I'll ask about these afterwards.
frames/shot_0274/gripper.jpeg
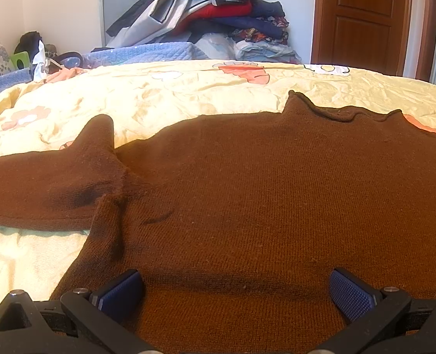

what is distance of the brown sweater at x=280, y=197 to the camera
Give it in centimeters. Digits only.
19
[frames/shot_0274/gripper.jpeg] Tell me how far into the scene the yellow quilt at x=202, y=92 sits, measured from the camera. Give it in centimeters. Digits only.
40
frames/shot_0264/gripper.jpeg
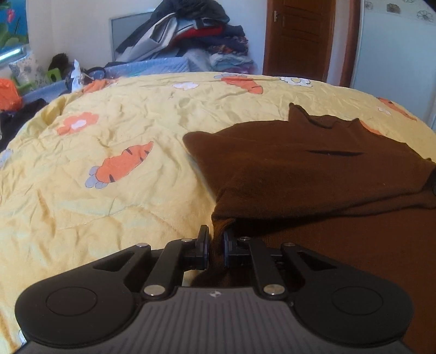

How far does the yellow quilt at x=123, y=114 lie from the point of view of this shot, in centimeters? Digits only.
33
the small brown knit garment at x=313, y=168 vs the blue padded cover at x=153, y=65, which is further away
blue padded cover
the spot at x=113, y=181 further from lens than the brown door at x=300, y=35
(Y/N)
N.
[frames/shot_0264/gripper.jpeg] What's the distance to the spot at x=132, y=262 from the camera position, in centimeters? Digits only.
8
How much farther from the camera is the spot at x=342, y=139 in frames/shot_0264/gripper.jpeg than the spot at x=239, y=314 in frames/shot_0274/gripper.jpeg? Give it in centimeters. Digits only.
15
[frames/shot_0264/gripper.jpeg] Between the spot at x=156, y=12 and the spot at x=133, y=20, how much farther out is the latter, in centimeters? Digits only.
24
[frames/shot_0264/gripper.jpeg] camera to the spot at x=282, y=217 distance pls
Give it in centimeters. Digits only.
15
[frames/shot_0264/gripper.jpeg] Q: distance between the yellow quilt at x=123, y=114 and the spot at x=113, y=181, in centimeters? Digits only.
18
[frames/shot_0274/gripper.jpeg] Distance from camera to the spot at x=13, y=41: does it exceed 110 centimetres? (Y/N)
Y.
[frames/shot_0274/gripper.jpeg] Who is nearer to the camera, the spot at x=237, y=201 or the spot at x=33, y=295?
spot at x=33, y=295
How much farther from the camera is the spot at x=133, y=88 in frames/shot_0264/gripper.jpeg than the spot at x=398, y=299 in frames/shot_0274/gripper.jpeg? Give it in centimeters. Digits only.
38
